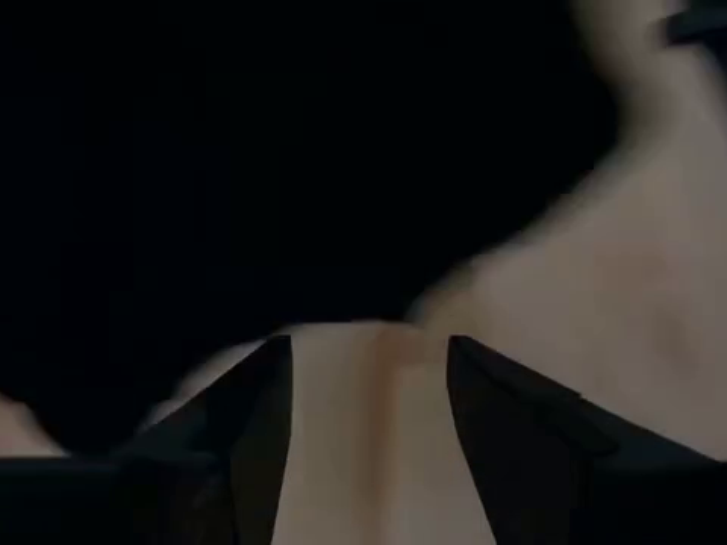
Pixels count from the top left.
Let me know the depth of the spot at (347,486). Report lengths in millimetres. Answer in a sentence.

In this image, the depth of the spot at (347,486) is roughly 234 mm.

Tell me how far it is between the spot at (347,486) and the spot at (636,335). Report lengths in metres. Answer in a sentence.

Between the spot at (347,486) and the spot at (636,335), the distance is 0.160 m.

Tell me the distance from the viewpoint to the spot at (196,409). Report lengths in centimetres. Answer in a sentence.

Seen from the camera, the spot at (196,409) lies at a depth of 6.9 cm.

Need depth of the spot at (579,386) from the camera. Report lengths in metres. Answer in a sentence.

The spot at (579,386) has a depth from the camera of 0.241 m.

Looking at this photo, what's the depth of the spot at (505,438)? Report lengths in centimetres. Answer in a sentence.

The distance from the camera to the spot at (505,438) is 8.0 cm.

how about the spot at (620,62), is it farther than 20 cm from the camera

yes

